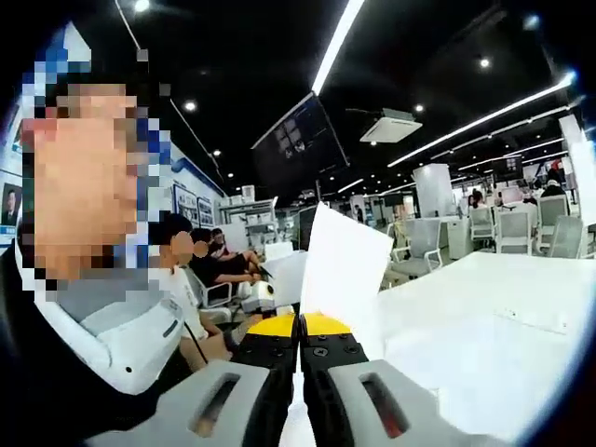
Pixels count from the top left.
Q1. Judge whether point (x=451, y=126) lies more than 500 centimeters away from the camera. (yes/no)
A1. no

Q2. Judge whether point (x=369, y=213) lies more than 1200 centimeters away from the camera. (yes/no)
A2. no

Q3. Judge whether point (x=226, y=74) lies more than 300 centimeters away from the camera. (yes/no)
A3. no

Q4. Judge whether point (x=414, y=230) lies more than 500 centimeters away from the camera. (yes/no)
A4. no

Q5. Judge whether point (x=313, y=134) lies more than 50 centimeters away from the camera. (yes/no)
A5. yes

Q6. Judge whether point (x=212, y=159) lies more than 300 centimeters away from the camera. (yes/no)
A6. yes

